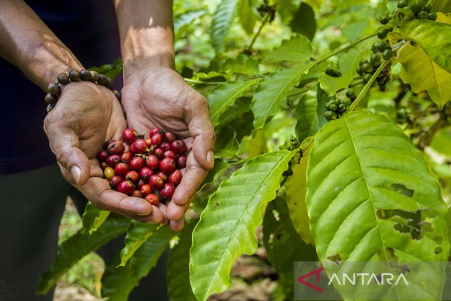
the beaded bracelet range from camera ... 77 centimetres.
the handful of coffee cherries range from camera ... 81 centimetres.
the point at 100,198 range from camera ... 71 centimetres.
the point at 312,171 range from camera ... 60 centimetres.
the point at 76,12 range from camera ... 87 centimetres.
